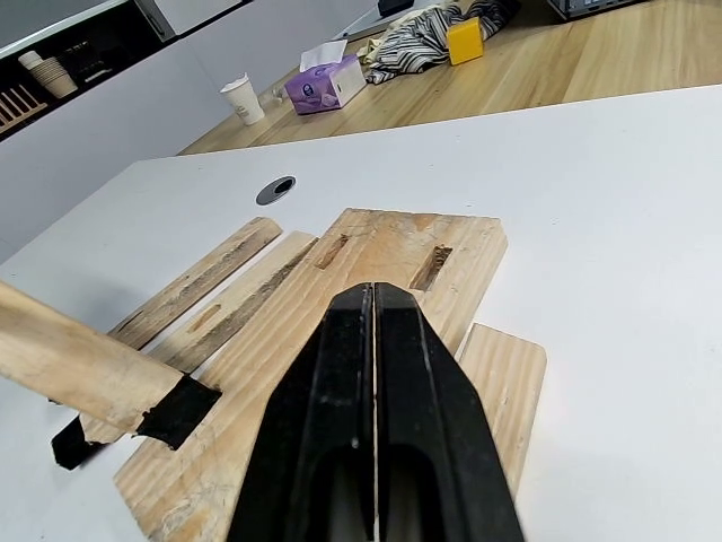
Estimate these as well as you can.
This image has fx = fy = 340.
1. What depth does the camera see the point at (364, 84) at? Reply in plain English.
It's about 26.6 in away.
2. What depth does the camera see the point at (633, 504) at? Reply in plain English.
It's about 5.0 in away.
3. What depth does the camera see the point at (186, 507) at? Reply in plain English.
It's about 6.5 in away.
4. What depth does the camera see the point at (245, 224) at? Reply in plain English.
It's about 16.5 in away.
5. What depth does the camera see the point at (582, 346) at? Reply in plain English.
It's about 6.8 in away.
